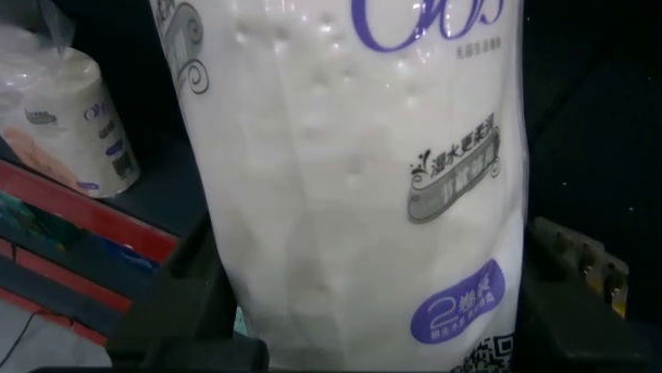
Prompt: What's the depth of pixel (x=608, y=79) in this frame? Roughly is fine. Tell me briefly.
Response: Estimated at 426 mm.

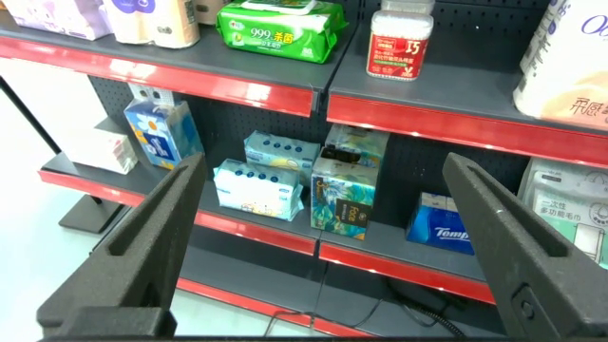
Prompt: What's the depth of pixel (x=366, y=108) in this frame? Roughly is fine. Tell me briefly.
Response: Estimated at 433 mm.

